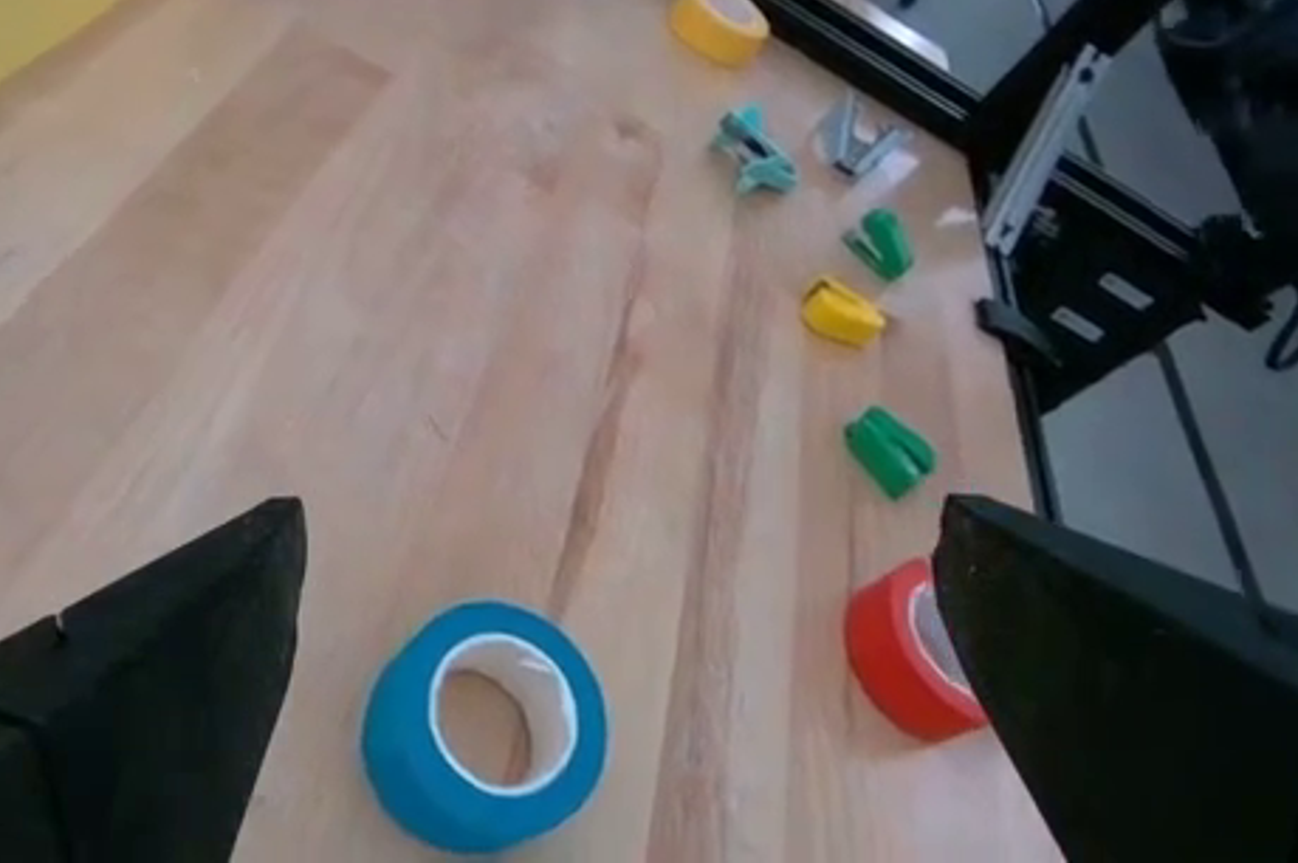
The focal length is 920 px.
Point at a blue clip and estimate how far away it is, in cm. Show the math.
Location: (766, 170)
Edge pixels: (728, 111), (773, 190)
Apparent size = √((773 - 728)² + (190 - 111)²) = 91 px
Real size ≈ 5.0 cm
Distance = focal length × real size / apparent size = 920 × 5.0 / 91 = 50.5 cm
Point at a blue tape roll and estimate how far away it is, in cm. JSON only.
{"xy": [492, 638], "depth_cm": 24.9}
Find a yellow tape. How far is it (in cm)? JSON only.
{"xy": [718, 18], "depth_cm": 56.5}
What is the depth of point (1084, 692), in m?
0.080
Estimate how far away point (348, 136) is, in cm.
38.5
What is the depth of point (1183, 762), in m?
0.070
